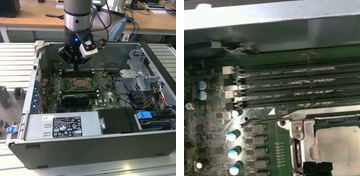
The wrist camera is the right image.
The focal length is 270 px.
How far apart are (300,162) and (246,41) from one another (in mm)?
112

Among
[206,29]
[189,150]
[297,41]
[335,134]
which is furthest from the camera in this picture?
[189,150]

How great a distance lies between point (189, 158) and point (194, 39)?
4.73 inches

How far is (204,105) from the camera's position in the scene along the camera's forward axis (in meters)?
0.25

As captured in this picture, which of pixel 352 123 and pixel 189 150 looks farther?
pixel 189 150

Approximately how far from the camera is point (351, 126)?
224 millimetres

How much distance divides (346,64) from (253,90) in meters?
0.09

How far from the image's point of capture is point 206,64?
9.66 inches

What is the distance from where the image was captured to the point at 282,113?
0.782 feet

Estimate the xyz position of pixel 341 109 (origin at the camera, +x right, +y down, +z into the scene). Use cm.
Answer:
(6.1, 1.9, 23.1)

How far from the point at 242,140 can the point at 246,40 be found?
93 mm

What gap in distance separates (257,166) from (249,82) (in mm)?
73

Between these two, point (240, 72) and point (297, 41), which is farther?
point (240, 72)

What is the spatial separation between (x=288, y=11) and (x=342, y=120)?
160mm

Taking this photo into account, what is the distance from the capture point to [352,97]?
0.23m

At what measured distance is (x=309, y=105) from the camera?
0.23 m

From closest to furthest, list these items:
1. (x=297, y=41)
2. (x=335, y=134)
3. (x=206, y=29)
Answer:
(x=206, y=29), (x=297, y=41), (x=335, y=134)

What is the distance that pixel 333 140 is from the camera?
226mm

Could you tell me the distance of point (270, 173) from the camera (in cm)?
24.0

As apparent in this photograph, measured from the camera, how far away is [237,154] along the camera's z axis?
23.7cm

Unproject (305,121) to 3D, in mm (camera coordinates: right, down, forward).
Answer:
(29, 29, 229)

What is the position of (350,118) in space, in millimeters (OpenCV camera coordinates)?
(68, 26, 227)
